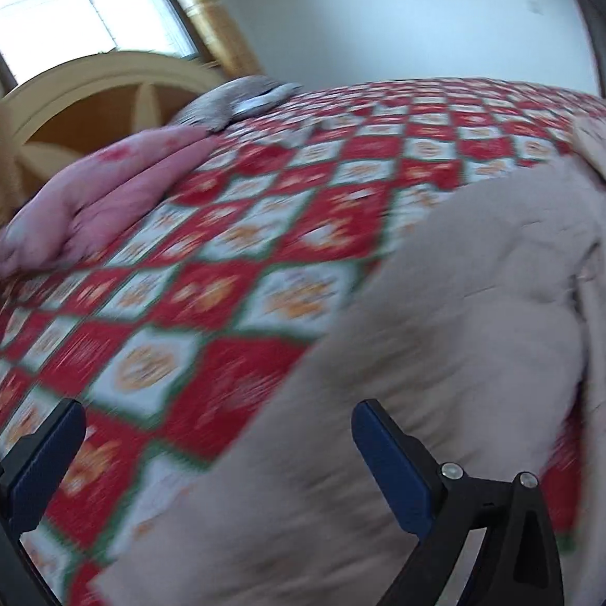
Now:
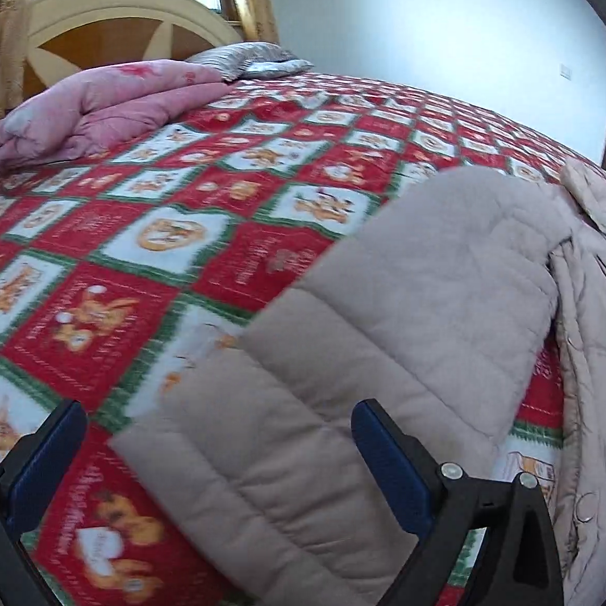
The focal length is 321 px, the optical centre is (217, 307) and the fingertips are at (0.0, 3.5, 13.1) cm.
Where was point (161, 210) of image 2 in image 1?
[140, 333]
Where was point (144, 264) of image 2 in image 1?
[121, 405]
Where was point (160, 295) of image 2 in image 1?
[134, 441]
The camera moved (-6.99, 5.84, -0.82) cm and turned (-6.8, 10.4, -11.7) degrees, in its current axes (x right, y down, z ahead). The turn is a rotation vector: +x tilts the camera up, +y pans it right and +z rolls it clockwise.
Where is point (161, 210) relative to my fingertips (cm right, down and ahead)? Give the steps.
Match in image 1: (140, 333)
Lens distortion: small
With the camera's turn undone = (140, 333) rotated by (6.8, -10.4, 11.7) degrees = (75, 272)
Parallax in x = 75 - 161 = -86 px
Pixels from centre = 75 - 217 = -142 px
Depth = (focal length * move right - pixels from centre * move ahead) / parallax = (321 * (-6.99) - (-142) * (-0.82)) / (-86) = (-2243.79 - 116.44) / (-86) = -2360.23 / (-86) = 27.4 cm
Right of the camera ≈ -5.0 cm
Down from the camera ≈ -8.7 cm
Offset = (right, down, depth) - fingertips = (-5.0, -8.7, 27.4) - (0.0, 3.5, 13.1) = (-5.0, -12.2, 14.3) cm
Between the fingers? no
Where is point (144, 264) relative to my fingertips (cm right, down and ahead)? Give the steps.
Match in image 1: (121, 405)
Lens distortion: small
With the camera's turn undone = (121, 405) rotated by (6.8, -10.4, 11.7) degrees = (41, 342)
Parallax in x = 41 - 144 = -103 px
Pixels from centre = 41 - 217 = -176 px
Depth = (focal length * move right - pixels from centre * move ahead) / parallax = (321 * (-6.99) - (-176) * (-0.82)) / (-103) = (-2243.79 - 144.32) / (-103) = -2388.11 / (-103) = 23.2 cm
Right of the camera ≈ -5.4 cm
Down from the camera ≈ -3.2 cm
Offset = (right, down, depth) - fingertips = (-5.4, -3.2, 23.2) - (0.0, 3.5, 13.1) = (-5.4, -6.7, 10.1) cm
Between the fingers? no
